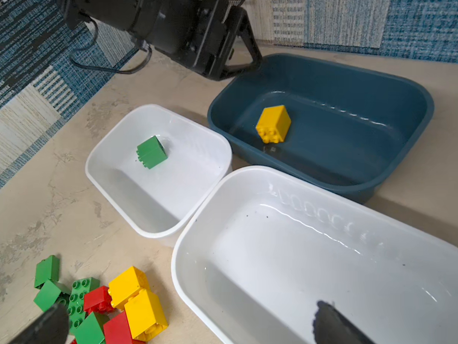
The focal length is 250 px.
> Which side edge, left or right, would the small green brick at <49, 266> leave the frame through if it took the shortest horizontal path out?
left
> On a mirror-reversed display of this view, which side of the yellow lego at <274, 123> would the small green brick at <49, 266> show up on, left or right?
right
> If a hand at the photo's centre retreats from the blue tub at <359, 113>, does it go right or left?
left
